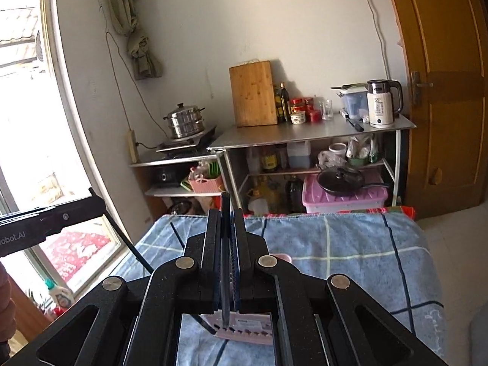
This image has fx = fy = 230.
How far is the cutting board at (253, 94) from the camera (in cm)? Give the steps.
True span ≈ 29.5 cm
Edge pixels: (232, 97), (273, 92)
Apparent span = sqrt((273 - 232)^2 + (97 - 92)^2) = 41 px
Distance = focal length * true span / apparent span = 230 * 29.5 / 41 = 165.5 cm
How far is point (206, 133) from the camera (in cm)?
155.6
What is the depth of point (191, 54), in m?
1.682
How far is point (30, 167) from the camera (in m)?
2.692
